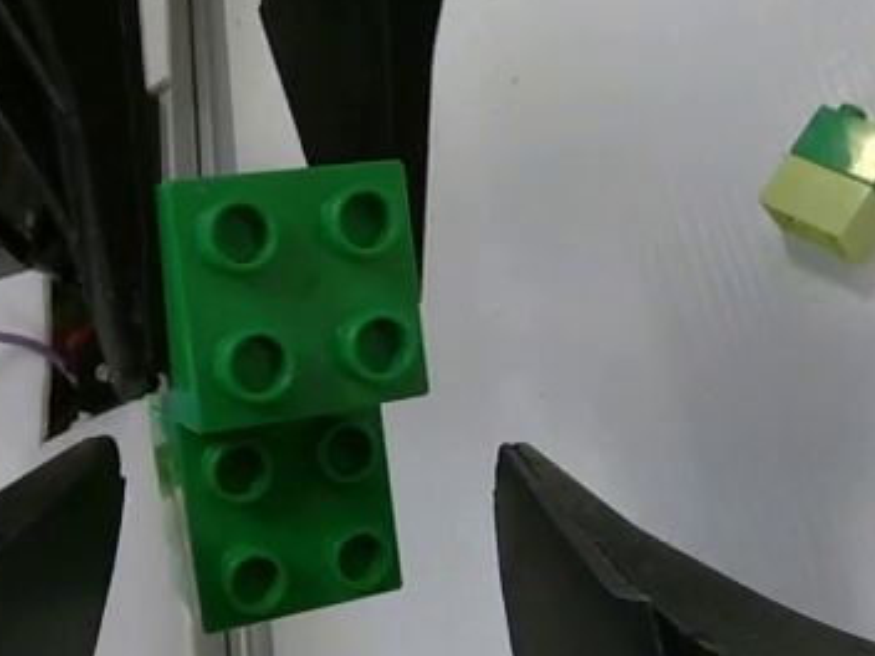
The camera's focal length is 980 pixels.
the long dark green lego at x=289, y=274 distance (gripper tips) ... 3.8 centimeters
